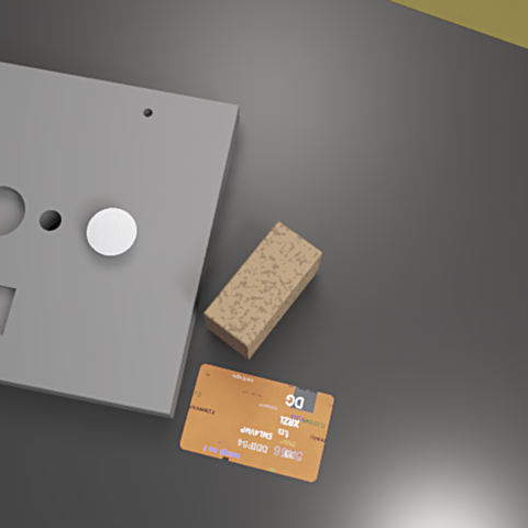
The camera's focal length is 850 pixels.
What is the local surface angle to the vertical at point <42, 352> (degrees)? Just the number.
90
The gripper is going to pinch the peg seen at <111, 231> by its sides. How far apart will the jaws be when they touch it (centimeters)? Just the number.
3.1
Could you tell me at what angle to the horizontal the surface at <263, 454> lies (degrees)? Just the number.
0
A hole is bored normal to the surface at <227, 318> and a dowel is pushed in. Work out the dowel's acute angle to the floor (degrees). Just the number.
90
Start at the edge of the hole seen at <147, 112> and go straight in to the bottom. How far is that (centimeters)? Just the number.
0.7
